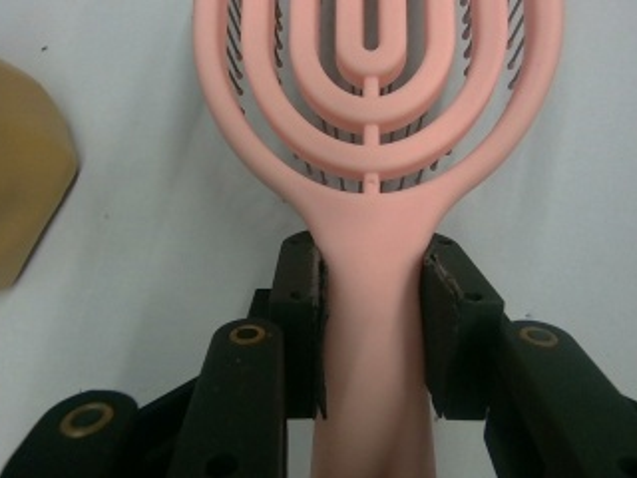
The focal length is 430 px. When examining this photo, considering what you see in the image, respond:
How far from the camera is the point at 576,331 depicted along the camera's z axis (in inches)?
4.48

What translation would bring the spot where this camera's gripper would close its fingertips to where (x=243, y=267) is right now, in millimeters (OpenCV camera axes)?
(-34, 1, 14)

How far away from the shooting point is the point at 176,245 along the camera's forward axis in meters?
0.131

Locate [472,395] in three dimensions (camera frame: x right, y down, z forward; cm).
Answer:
(2.5, 2.6, 7.0)

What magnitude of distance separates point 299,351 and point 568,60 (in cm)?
11.9

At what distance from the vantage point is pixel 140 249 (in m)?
0.132

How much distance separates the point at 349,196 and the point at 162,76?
0.094 m

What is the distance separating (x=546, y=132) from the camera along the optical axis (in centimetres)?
12.3

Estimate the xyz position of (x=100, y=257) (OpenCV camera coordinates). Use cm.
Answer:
(-6.6, 0.6, 13.3)

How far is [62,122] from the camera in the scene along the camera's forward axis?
0.132 m

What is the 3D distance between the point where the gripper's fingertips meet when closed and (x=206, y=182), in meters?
0.056

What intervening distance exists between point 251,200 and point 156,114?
4.3 centimetres

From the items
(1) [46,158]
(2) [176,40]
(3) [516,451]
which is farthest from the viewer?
(2) [176,40]

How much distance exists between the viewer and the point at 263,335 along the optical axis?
6.8cm

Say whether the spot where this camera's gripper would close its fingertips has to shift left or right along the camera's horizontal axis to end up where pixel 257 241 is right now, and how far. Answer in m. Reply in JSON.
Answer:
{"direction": "left", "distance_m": 0.030}

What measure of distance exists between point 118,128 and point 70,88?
24mm

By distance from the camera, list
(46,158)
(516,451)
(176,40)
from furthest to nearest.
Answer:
1. (176,40)
2. (46,158)
3. (516,451)

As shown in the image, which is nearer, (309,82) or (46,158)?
(309,82)

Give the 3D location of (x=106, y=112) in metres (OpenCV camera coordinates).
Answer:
(-0.068, -0.041, 0.141)

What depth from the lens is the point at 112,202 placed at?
0.444ft

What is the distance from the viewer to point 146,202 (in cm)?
13.4

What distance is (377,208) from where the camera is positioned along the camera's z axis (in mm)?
79

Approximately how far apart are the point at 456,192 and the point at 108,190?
0.108 m

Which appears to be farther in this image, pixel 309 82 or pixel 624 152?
pixel 624 152

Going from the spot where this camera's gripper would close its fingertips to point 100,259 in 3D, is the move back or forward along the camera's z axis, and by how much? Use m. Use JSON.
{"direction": "forward", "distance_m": 0.019}

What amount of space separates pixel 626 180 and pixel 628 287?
0.030m

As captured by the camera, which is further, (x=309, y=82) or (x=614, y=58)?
(x=614, y=58)
